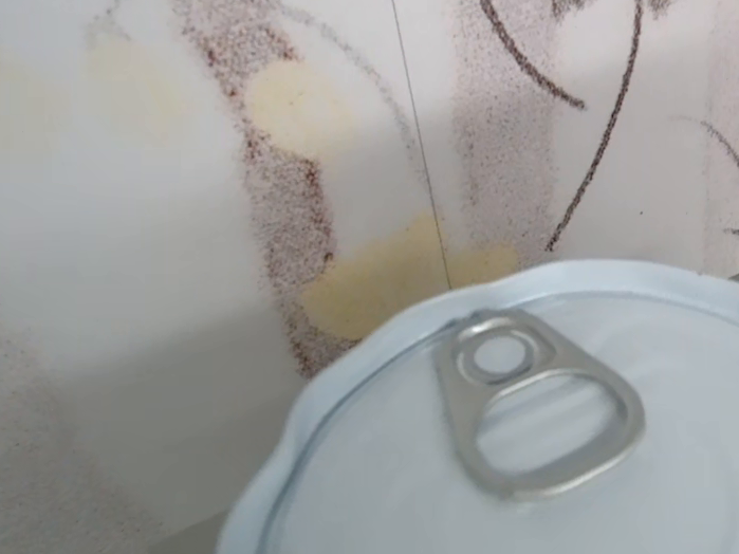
depth of the point at (419,525) = 2.8 inches
nearer to lens (the point at (530,551) / the point at (41,275)) = The point at (530,551)
the point at (394,223) → the point at (603,78) length = 4.1 inches
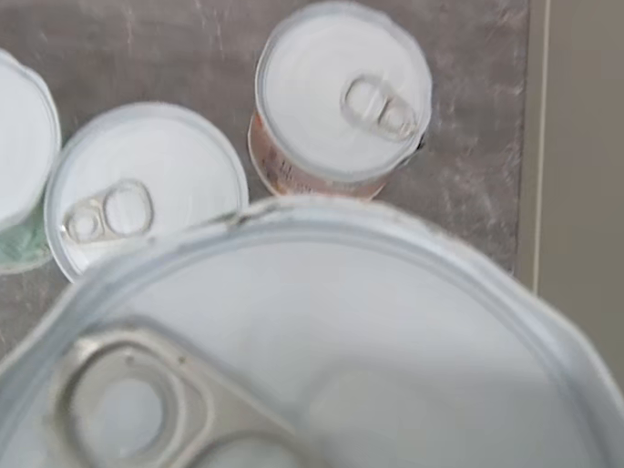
depth of the point at (516,300) = 3.2 inches
the point at (200,149) → the point at (516,300) length = 6.8 inches
